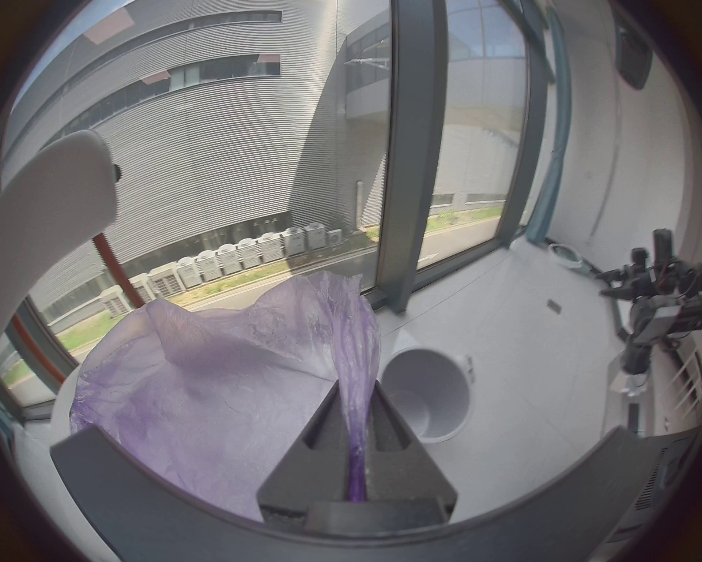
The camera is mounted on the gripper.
A straight line from the surface at (283, 154) to the surface at (411, 391) would be 80.2 centimeters long.
Looking through the camera, the surface at (487, 209) is about 118.6 centimeters away.
Relative to the camera, the surface at (283, 154) sits at a depth of 44.1 centimeters.
